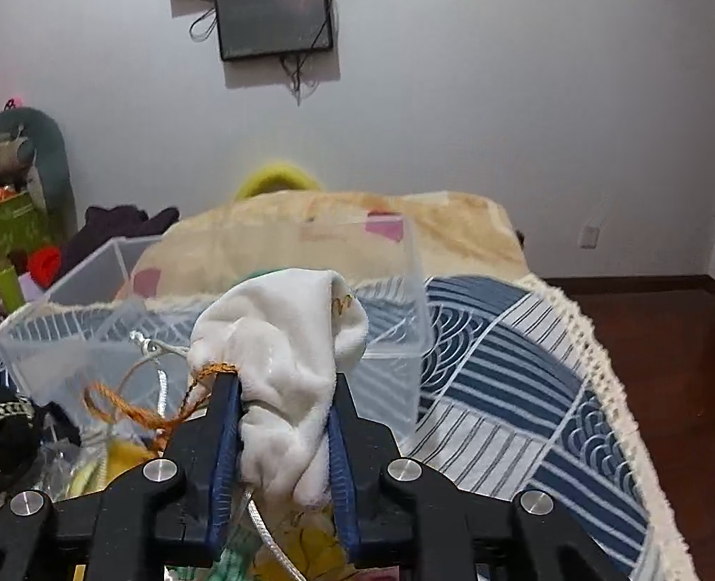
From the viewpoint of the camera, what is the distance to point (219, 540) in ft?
0.221

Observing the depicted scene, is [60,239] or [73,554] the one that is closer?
[73,554]

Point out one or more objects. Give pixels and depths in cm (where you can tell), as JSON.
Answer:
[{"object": "white cloth pouch", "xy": [288, 336], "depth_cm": 12.0}, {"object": "beige blanket", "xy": [358, 216]}]

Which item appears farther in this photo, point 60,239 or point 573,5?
point 60,239

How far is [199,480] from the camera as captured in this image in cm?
7.6

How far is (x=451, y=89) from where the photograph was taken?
142.8 centimetres

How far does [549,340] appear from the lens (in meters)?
0.275

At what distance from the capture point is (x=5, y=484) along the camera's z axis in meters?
0.144

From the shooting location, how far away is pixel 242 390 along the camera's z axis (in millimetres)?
113

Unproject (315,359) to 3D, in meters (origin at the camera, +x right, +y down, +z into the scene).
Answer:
(-0.011, 0.018, 0.115)

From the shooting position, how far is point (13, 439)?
15.3cm

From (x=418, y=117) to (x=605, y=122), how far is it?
787mm

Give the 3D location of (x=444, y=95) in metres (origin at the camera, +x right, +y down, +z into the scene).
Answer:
(0.333, -0.683, 1.439)

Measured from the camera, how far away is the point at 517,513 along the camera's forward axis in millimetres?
72

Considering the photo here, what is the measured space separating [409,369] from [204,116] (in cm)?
155.3

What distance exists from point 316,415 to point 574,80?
1.751 meters

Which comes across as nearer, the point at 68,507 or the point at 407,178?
the point at 68,507

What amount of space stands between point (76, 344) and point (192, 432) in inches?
5.71
